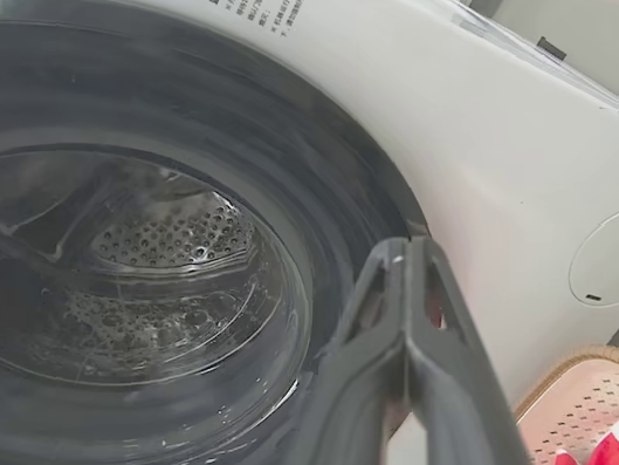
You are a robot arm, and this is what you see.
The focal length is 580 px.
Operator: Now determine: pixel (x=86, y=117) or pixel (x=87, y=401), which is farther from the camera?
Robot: pixel (x=87, y=401)
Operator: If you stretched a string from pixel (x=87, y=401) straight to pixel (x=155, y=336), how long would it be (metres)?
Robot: 0.082
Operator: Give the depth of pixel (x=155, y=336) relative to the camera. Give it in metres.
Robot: 0.532
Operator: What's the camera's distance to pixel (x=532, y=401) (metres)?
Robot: 0.468
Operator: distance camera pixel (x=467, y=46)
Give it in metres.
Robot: 0.371
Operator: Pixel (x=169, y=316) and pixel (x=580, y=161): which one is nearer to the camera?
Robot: pixel (x=580, y=161)
